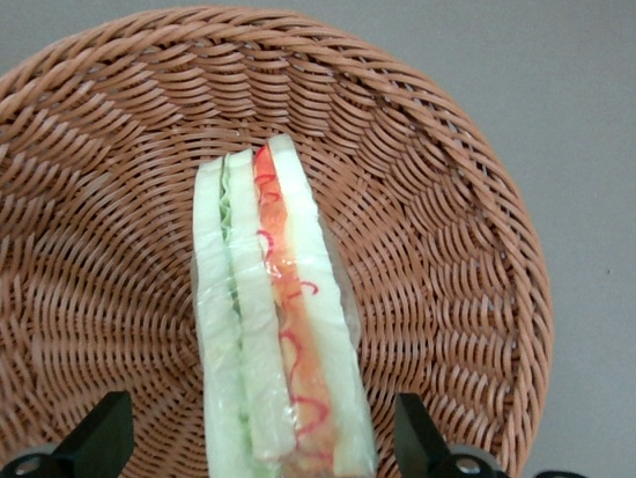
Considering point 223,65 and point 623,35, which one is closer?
point 223,65

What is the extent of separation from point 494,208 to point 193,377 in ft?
0.563

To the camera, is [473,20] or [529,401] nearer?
[529,401]

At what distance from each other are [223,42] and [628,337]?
27.6cm

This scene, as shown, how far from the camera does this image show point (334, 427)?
4.98 inches

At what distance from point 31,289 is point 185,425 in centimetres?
10.8

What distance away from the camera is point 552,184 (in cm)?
25.9

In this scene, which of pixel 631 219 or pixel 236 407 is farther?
pixel 631 219

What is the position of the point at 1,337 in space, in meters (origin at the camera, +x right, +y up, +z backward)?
(-0.162, -0.050, -0.220)

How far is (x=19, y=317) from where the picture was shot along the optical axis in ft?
0.746

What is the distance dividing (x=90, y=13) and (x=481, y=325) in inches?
10.05

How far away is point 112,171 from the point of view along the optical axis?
8.88 inches

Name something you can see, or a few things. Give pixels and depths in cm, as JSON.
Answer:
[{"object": "round reddish-brown wicker basket", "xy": [436, 240], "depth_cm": 23.1}, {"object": "sandwich", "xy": [275, 344], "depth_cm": 13.9}]

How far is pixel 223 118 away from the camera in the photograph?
0.229 metres

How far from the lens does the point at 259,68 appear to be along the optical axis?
19.9 cm

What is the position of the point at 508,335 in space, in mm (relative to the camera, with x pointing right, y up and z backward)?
(88, -44, -208)

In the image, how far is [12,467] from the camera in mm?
98

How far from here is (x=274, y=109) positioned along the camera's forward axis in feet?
0.727
